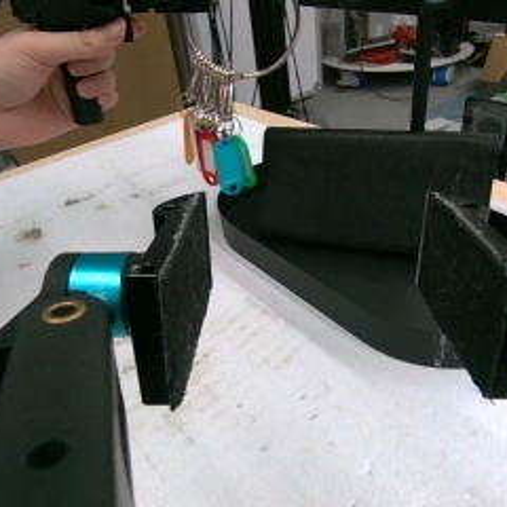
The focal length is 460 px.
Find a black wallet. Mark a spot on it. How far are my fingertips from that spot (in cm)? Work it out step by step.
Where the fingertips would meet: pixel (315, 279), depth ≈ 11.2 cm
Black wallet: pixel (349, 180), depth ≈ 37.2 cm
Forward = object depth - fingertip depth = 37.2 - 11.2 = 26.0 cm
Right of the fingertips ≈ 4.8 cm
Down from the fingertips ≈ -6.5 cm
Total distance = sqrt(forward^2 + right^2 + down^2) = sqrt(26.0^2 + 4.8^2 + (-6.5)^2) = 27.2 cm
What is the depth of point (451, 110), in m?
2.42
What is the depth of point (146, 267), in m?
0.08
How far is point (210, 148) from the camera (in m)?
0.38
